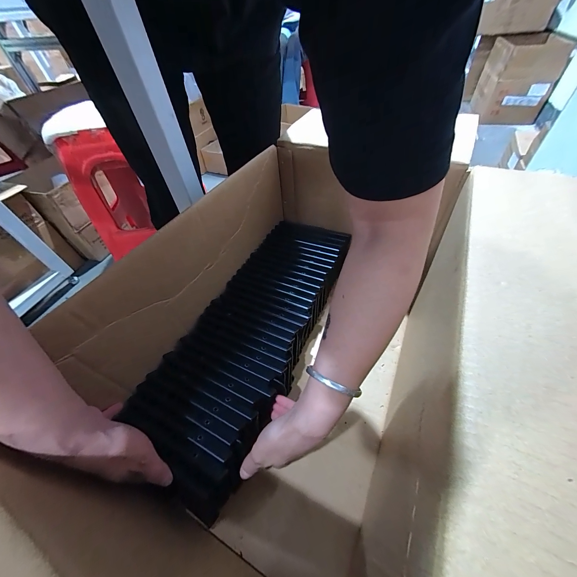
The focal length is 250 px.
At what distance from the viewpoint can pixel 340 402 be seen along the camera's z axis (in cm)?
22.2

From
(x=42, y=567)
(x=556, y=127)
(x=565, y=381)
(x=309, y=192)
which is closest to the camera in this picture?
(x=42, y=567)

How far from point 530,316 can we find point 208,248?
0.399 m

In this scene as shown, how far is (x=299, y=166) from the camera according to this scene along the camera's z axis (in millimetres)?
495

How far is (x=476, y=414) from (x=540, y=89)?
7.658ft

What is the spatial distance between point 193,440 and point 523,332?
0.348 meters

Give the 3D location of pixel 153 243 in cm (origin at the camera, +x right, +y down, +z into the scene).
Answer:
(-17.2, -5.7, 31.5)

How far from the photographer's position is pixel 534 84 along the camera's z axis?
5.032 ft

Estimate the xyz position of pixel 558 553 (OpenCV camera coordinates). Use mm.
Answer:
(119, 116, 109)

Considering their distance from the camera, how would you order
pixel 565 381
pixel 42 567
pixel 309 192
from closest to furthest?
pixel 42 567
pixel 565 381
pixel 309 192

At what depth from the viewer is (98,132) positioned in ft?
2.266

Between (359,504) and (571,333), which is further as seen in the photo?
(359,504)

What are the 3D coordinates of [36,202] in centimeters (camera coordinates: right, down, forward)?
(-90.0, -30.7, 88.4)

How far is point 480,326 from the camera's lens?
0.188 meters

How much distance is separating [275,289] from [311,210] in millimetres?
205

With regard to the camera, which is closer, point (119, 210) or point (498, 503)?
point (498, 503)

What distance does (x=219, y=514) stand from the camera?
0.312 m

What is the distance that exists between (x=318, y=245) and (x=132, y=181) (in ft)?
3.444

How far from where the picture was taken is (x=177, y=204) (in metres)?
0.458

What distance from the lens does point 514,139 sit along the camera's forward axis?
1.269 metres

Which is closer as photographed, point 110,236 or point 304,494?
point 304,494

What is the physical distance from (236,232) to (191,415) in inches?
12.09

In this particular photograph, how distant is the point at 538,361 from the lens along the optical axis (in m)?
0.166
